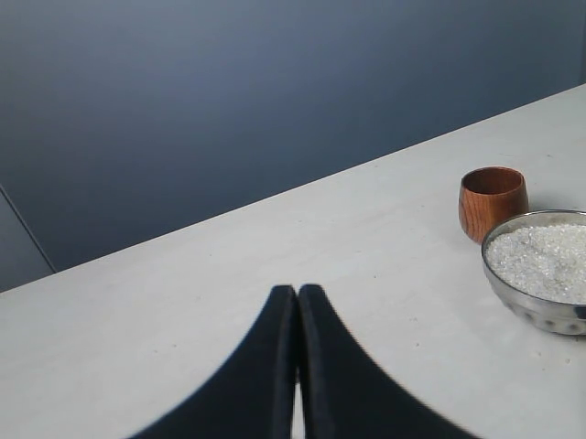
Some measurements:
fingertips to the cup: 45 centimeters
